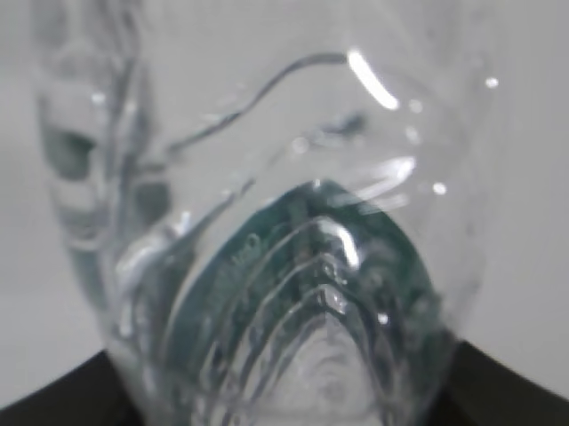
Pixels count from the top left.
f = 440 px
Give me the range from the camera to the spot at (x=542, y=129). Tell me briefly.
That's 0.323 m.

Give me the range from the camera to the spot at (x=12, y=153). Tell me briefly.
That's 0.247 m.

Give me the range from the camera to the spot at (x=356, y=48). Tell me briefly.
That's 0.332 m.

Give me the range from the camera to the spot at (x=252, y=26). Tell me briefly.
That's 0.320 m.

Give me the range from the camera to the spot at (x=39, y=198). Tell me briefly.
That's 0.269 m.

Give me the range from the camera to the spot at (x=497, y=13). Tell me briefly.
That's 0.318 m.

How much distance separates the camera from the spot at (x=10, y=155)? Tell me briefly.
It's 0.246 m away.

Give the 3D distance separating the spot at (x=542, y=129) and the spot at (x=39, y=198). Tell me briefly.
About 0.347 m, straight-line.

